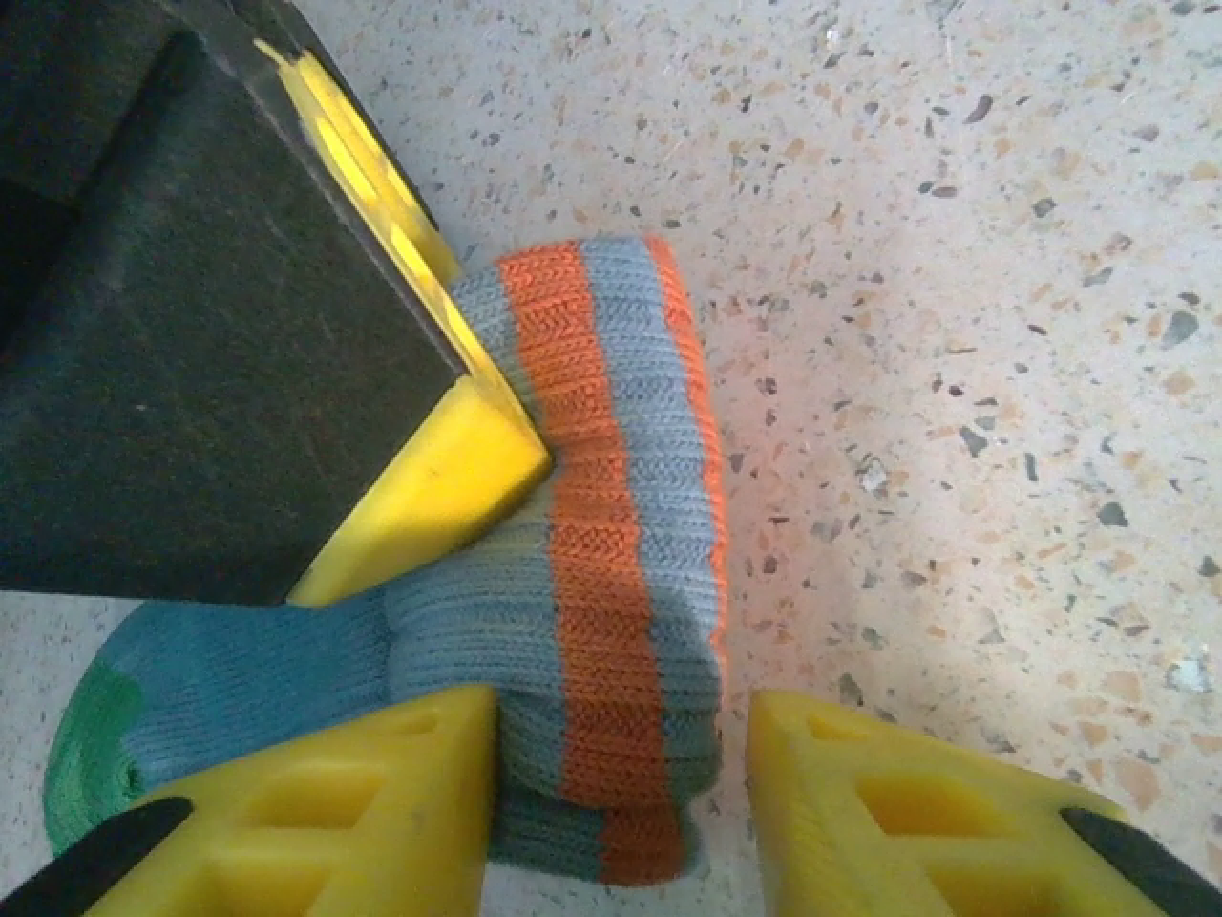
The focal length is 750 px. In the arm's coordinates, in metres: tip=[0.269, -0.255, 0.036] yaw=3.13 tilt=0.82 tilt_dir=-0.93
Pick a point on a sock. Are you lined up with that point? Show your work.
Sock: at (583, 606)
Spot straight below the gripper: (620, 730)
Error right in the image ≈ -0.001 m
Error up in the image ≈ 0.015 m
Image right, in the arm's axes = (cos(yaw), sin(yaw)) = (cos(3.13), sin(3.13)) = (-1.000, 0.012)
Image up, in the arm's axes = (-sin(yaw), cos(yaw)) = (-0.012, -1.000)
Move = error right × image right + error up × image up = -0.001 × (-1.000, 0.012) + 0.015 × (-0.012, -1.000) = (0.001, -0.015) m
New position = tip + move = (0.269, -0.255) + (0.001, -0.015) = (0.270, -0.270) m
Length of the move = √(0.001² + (-0.015)²) = 0.015 m
Lined up (within 0.02 m)? 0.015 < 0.02, so yes
